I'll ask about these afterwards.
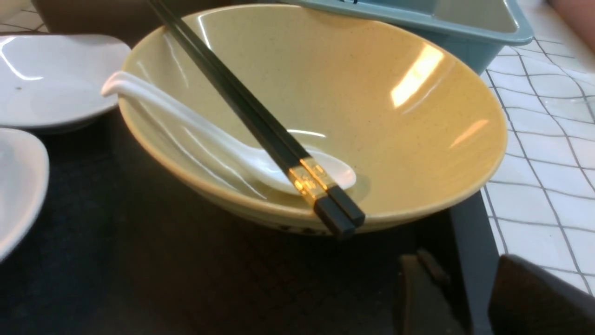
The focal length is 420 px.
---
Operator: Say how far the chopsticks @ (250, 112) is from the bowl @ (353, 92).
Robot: 0.148 m
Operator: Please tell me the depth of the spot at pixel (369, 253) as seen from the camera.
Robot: 0.260 m
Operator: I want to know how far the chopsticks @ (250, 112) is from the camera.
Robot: 0.192 m
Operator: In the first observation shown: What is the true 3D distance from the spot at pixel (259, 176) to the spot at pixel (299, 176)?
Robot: 0.099 m
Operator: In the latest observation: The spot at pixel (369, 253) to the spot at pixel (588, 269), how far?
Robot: 0.164 m
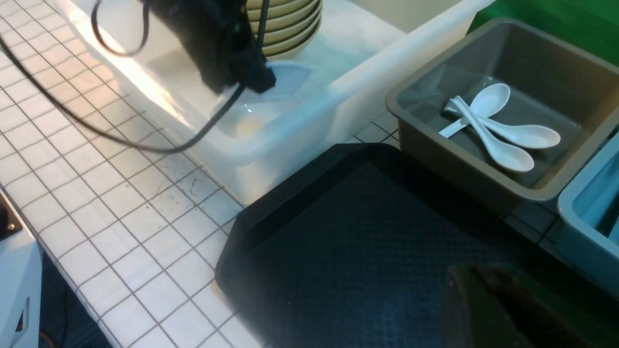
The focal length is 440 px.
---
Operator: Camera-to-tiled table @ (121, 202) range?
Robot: 0.560 m
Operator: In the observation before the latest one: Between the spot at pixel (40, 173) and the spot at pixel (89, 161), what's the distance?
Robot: 0.052 m
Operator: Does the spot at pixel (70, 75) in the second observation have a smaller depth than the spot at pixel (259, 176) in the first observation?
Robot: no
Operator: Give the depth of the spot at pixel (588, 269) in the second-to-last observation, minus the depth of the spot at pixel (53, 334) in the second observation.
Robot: -0.966 m
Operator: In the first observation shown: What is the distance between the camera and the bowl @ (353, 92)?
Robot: 0.320 m
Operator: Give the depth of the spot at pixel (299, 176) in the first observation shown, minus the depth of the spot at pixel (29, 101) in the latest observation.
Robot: -0.510 m
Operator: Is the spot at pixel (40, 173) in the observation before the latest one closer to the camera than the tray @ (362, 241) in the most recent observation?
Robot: yes
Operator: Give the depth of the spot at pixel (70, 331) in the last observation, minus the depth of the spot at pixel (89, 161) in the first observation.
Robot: 0.974 m
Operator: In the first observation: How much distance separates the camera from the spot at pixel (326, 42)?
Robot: 0.320 m
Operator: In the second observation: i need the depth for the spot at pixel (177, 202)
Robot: 0.561 m
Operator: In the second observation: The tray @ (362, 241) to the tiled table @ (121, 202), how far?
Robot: 0.309 m
